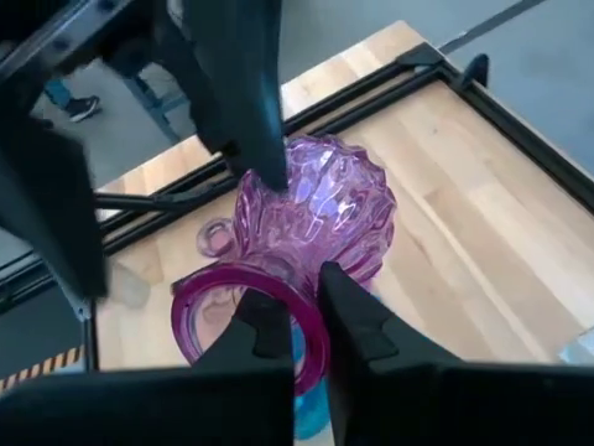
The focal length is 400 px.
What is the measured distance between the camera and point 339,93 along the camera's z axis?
743mm

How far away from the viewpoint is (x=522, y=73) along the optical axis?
1.755m

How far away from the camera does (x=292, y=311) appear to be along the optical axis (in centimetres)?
8.3

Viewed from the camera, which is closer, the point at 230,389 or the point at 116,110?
the point at 230,389

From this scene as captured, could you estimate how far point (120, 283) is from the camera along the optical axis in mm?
621

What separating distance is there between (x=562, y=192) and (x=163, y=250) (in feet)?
1.983

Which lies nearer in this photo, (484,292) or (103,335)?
(484,292)

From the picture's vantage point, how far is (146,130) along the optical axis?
2380 mm

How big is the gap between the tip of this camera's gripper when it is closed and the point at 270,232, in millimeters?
18

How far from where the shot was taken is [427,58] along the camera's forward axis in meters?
0.716

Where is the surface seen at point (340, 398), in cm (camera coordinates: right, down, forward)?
(0.8, 3.1, 7.2)

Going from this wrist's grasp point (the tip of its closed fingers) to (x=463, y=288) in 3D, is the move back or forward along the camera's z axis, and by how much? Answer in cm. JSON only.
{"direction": "forward", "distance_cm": 40.8}

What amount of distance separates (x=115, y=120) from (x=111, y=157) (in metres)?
0.361

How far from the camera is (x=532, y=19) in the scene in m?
1.898

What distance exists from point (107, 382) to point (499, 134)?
2.217 feet

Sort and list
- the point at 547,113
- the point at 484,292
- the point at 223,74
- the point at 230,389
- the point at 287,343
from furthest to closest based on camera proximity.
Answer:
the point at 547,113, the point at 484,292, the point at 223,74, the point at 287,343, the point at 230,389

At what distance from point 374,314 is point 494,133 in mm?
626

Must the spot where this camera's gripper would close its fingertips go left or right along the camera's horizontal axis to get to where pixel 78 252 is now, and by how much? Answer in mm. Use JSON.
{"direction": "left", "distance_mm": 65}

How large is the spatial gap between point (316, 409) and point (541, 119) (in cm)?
167.5

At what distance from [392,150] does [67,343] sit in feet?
5.394

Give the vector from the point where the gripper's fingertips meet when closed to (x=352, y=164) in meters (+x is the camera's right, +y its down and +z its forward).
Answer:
(0.017, -0.037, 0.022)

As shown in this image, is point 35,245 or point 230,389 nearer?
point 230,389

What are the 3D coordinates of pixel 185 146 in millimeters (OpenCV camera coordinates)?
(-237, -161, 828)

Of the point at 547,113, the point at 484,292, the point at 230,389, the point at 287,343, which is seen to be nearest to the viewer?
the point at 230,389

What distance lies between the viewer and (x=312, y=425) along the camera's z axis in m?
0.323

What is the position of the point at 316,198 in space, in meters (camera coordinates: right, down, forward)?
(0.005, -0.007, 0.122)

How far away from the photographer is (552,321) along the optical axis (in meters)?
0.472
